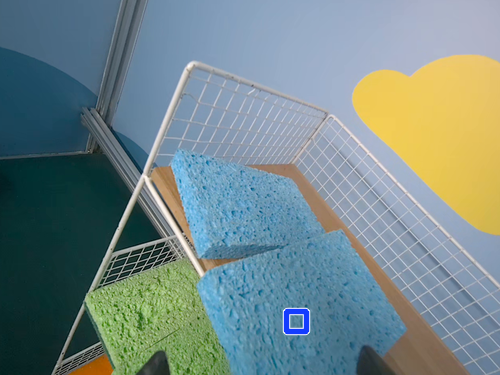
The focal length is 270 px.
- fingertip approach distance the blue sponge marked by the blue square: 37 mm
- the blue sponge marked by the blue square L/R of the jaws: right
